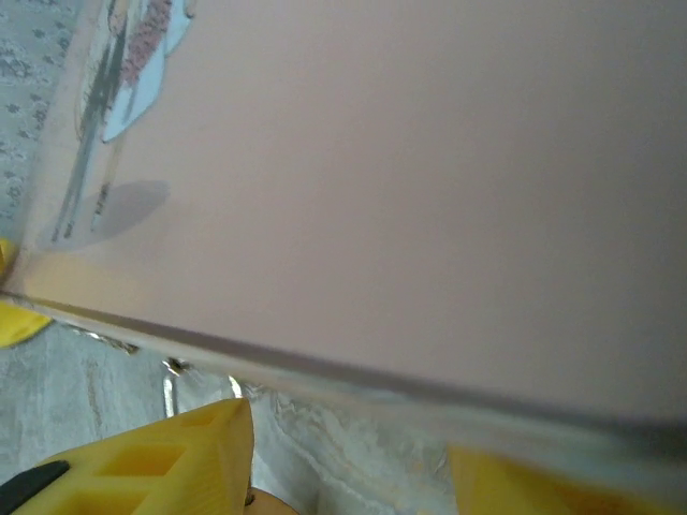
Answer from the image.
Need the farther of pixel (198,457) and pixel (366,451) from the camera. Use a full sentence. Of pixel (198,457) and pixel (366,451), the more distant from the viewpoint is pixel (366,451).
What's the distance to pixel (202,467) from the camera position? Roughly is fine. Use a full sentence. From where the picture was taken, pixel (202,467) is about 6 centimeters away.
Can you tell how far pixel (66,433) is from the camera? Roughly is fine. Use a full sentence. Pixel (66,433) sits 32 centimeters from the camera.
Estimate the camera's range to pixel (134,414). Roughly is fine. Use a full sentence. Pixel (134,414) is at a depth of 25 centimeters.
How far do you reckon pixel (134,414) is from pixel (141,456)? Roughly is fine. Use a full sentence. The distance from pixel (134,414) to pixel (141,456) is 21 centimeters.
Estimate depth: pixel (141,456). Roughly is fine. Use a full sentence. The distance between the lens and pixel (141,456) is 7 centimeters.
